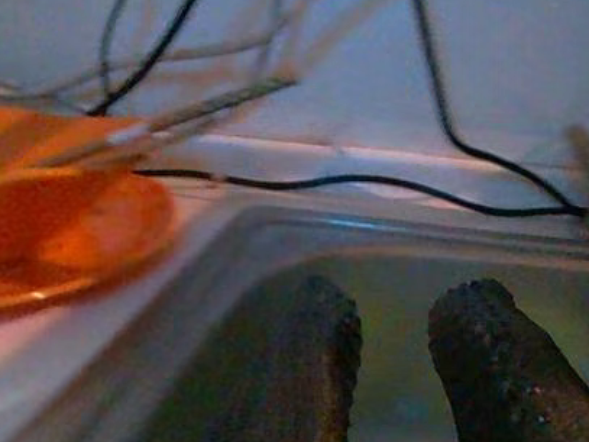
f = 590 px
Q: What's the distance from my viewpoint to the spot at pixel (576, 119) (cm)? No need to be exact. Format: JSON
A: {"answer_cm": 39}
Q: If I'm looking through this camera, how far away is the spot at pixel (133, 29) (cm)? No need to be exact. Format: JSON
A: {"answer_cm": 43}
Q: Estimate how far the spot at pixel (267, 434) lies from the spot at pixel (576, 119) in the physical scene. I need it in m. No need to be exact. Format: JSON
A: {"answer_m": 0.40}
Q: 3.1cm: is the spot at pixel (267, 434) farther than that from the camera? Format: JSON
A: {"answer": true}
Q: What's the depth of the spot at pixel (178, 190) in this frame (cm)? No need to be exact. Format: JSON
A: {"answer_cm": 43}
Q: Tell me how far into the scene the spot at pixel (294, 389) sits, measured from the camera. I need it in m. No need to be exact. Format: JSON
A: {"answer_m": 0.07}
